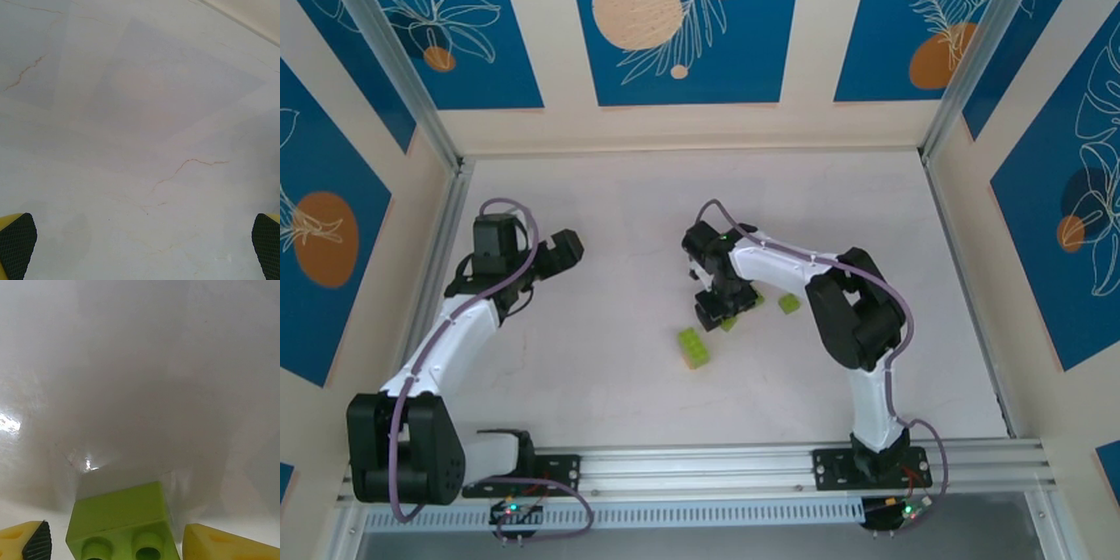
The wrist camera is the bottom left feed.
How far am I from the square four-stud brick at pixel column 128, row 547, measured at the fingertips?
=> The straight-line distance between the gripper tips and the square four-stud brick at pixel column 128, row 547 is 1.3 centimeters.
